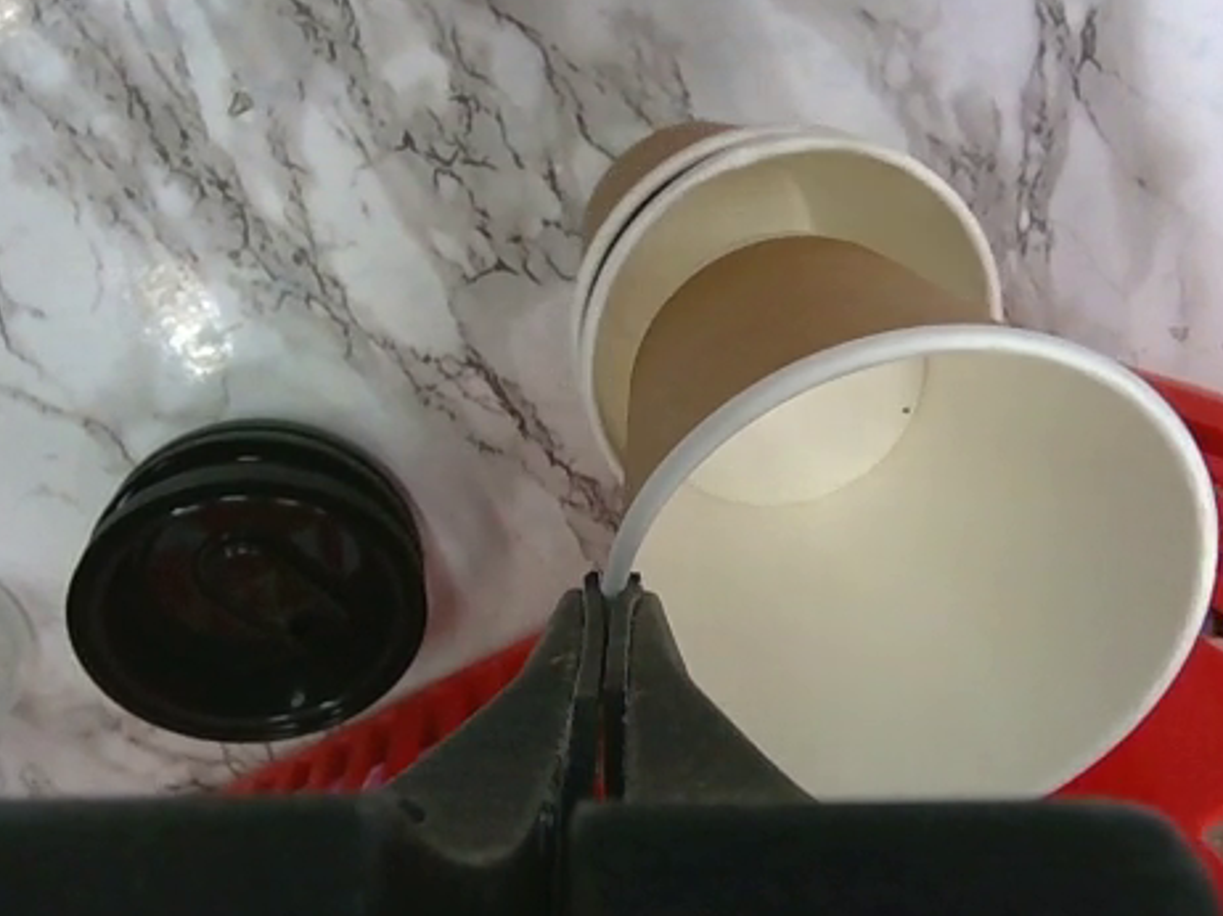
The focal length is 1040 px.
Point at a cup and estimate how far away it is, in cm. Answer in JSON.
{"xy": [919, 530], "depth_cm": 20.5}
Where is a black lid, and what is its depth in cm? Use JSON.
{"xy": [247, 604], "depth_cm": 29.7}
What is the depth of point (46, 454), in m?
0.296
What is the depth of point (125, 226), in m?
0.276
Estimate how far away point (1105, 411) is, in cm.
15.3
